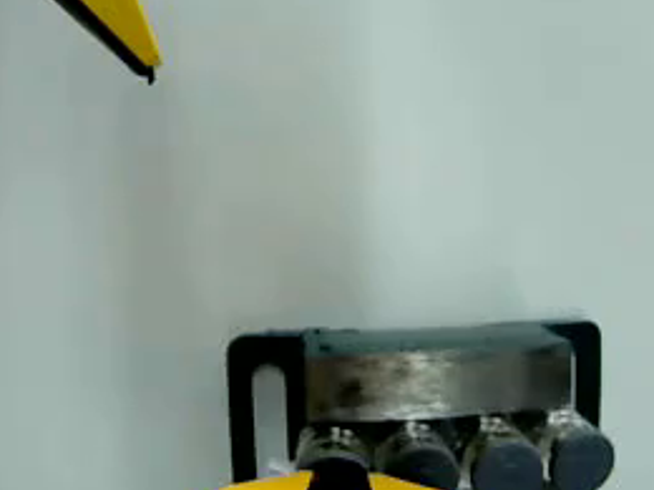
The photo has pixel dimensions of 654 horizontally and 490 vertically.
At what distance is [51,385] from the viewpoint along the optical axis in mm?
190

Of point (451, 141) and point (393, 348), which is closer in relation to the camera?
point (393, 348)

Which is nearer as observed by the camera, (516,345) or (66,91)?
(516,345)

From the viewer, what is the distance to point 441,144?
0.640 feet

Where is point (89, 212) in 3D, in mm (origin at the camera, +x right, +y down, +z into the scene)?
(-93, -12, 195)

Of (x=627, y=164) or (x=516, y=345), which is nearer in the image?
(x=516, y=345)

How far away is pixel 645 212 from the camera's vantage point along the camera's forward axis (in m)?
0.192

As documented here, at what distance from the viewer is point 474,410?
14.2cm

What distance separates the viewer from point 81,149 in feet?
0.648

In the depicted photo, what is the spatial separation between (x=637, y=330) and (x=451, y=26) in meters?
0.144

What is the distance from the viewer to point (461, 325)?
0.621 feet

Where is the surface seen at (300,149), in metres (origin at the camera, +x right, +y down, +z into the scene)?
(-0.010, -0.035, 0.196)

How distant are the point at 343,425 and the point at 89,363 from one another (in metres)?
0.108

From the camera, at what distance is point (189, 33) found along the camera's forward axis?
201 millimetres

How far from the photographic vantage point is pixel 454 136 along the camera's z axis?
0.195m

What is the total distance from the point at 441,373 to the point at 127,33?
11.7 cm

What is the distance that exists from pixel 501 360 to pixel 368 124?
0.100 meters

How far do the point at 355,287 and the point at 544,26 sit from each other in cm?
13.5

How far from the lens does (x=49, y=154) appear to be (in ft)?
0.649

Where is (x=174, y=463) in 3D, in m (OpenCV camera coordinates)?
(-0.058, 0.084, 0.187)
